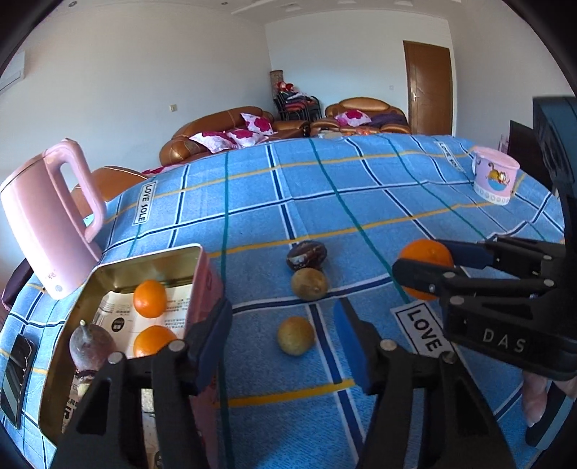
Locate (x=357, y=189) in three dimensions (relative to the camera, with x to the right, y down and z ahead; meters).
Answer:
(0.111, -0.084, 0.303)

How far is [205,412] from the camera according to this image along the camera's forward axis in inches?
3.87

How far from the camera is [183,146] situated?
1.984 meters

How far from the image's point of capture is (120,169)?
2.953 feet

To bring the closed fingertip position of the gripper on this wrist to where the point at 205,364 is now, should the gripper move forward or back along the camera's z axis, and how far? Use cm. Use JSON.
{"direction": "back", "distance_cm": 6.0}

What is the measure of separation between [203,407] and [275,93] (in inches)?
175.74

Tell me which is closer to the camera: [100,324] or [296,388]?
[296,388]

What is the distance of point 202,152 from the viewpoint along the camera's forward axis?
203.3 cm

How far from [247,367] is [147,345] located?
7.2 cm

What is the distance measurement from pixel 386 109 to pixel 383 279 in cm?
382.6

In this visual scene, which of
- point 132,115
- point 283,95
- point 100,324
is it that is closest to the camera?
point 100,324

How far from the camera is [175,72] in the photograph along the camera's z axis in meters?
1.840

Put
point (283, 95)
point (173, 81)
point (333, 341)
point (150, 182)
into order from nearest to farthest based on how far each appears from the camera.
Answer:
point (333, 341)
point (150, 182)
point (173, 81)
point (283, 95)

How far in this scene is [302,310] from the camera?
6.72 inches

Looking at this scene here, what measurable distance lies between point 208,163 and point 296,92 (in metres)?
3.873

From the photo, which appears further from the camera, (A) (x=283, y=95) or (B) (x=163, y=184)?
(A) (x=283, y=95)

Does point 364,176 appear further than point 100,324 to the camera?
Yes

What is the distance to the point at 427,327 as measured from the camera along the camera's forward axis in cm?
13.5

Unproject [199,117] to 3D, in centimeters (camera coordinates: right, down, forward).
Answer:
(-109.8, -171.3, 241.3)

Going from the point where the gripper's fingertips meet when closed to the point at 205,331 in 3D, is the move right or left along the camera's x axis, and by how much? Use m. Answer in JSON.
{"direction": "left", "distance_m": 0.031}

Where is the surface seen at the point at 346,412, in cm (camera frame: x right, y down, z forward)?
(3.9, 10.0, 10.2)

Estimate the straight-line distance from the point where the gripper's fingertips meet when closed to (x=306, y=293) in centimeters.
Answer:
4.2

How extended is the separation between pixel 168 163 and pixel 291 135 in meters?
1.635

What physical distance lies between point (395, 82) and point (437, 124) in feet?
3.544

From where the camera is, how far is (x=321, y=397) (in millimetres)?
113

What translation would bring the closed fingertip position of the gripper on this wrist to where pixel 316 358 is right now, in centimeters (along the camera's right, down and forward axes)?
(2.3, 4.2, 0.5)

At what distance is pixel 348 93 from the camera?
3.176 metres
